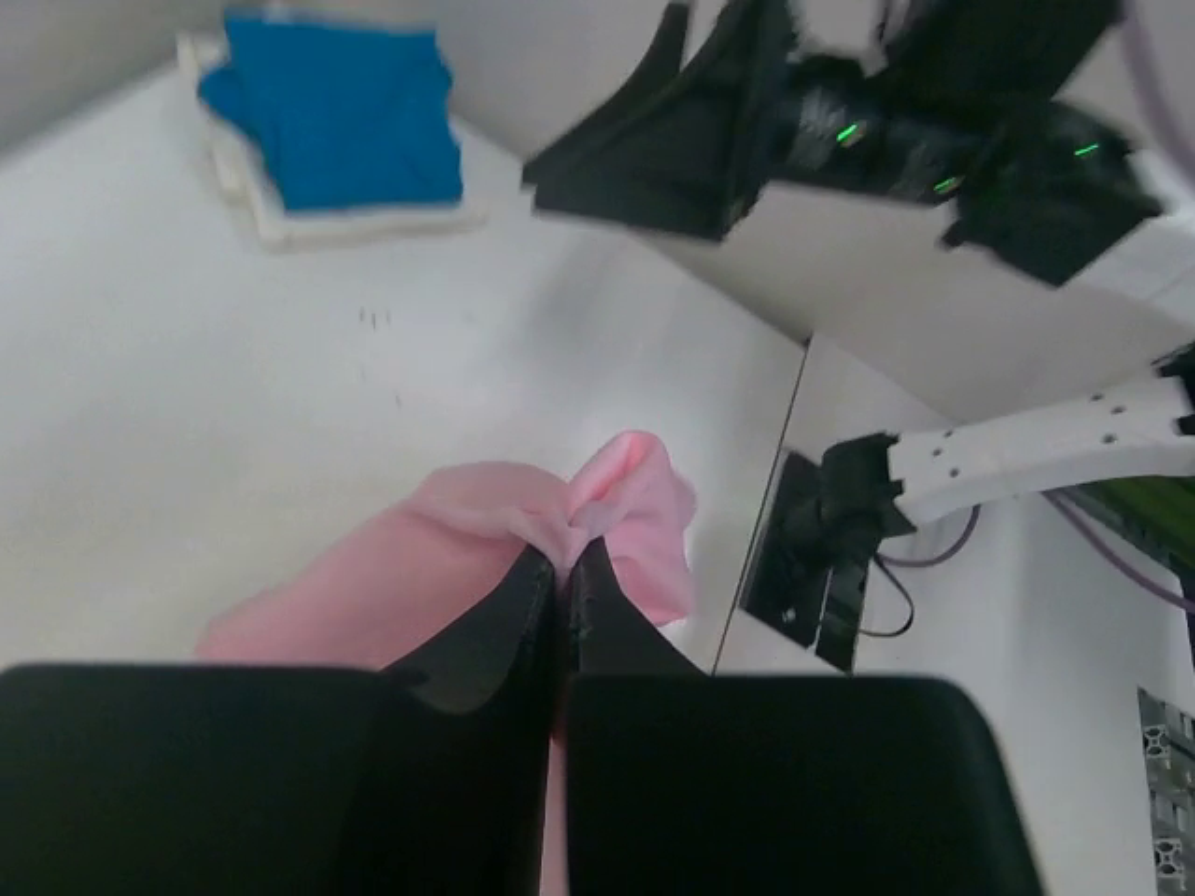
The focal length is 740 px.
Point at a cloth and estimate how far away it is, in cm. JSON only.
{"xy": [342, 103], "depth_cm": 64.3}
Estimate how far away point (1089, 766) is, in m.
0.731
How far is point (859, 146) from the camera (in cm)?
32.5
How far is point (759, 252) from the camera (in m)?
0.824
